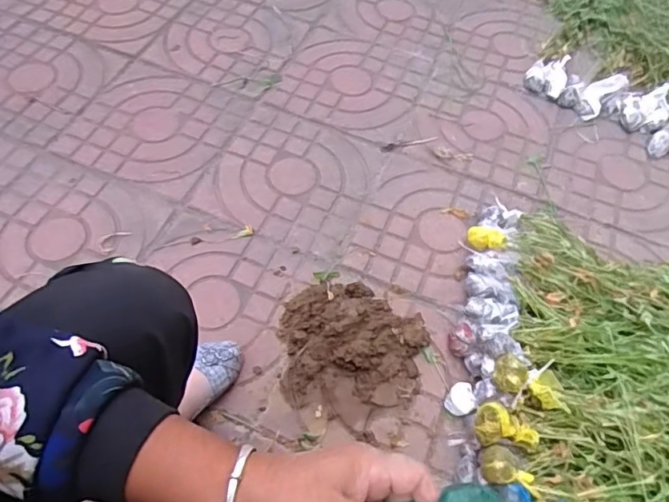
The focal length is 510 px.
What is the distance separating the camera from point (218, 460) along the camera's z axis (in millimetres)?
288

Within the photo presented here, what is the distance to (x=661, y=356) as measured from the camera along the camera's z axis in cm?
77.3

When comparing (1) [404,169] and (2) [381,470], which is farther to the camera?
(1) [404,169]

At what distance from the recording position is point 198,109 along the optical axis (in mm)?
1055

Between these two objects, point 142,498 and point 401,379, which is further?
point 401,379

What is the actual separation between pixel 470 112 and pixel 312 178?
0.40 meters

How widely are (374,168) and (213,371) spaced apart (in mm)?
515

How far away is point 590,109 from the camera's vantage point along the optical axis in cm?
112.3

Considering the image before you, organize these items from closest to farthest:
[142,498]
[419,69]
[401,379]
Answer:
[142,498] < [401,379] < [419,69]

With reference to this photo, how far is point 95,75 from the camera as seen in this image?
105.5 cm

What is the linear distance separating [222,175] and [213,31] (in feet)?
1.37

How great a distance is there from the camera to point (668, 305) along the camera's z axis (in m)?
0.81

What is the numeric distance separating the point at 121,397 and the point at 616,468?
68.6 cm

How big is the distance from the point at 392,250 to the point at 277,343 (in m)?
0.27

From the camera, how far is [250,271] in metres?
0.88

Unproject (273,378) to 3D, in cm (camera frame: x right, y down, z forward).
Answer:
(-9.4, 19.7, 79.0)

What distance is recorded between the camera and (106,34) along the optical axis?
3.679ft

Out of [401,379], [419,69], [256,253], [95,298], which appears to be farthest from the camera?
[419,69]

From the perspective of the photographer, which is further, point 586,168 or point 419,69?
point 419,69

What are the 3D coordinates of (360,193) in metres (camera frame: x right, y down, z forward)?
(0.050, -0.110, 0.988)

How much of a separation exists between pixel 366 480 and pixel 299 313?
21.58 inches

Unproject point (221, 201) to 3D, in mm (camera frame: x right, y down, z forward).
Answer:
(-208, -91, 941)

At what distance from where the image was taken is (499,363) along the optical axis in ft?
2.37
